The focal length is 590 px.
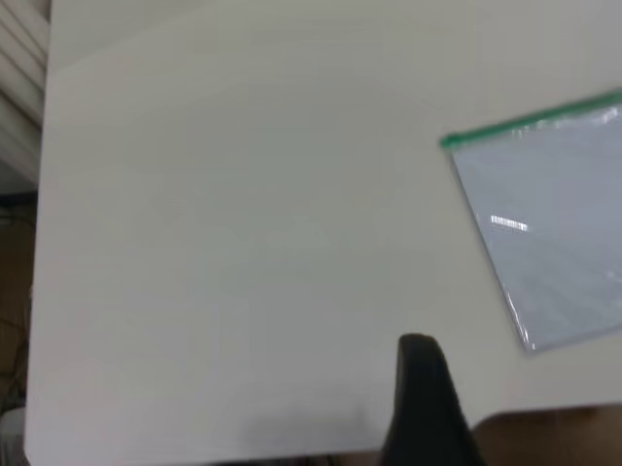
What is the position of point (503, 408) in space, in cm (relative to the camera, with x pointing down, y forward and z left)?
(15.8, 56.3, -17.5)

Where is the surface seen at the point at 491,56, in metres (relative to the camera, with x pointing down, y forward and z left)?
(-0.200, 0.654, -0.189)

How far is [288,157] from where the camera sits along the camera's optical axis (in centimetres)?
63.9

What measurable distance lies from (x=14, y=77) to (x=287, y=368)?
1.612ft

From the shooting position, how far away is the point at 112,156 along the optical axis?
2.141ft

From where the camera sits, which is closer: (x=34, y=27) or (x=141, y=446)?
(x=141, y=446)

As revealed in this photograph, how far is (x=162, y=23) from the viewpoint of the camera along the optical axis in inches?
27.20

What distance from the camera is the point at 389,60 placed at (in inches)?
26.01

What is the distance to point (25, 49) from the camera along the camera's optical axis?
2.426 ft

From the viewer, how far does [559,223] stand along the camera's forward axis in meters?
0.601

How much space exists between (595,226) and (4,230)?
1523 mm

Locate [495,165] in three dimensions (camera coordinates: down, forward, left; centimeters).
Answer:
(-7.8, 62.1, -18.4)

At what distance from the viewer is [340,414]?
0.569 metres

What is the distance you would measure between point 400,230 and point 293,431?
0.225 m

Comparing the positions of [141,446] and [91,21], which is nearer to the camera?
[141,446]

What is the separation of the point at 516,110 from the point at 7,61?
59.4cm

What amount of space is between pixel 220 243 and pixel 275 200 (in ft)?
0.241

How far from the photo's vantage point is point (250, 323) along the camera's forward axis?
0.597m

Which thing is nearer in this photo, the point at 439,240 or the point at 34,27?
the point at 439,240

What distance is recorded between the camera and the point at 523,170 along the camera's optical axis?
61.8 cm

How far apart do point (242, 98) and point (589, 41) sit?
38.1 cm
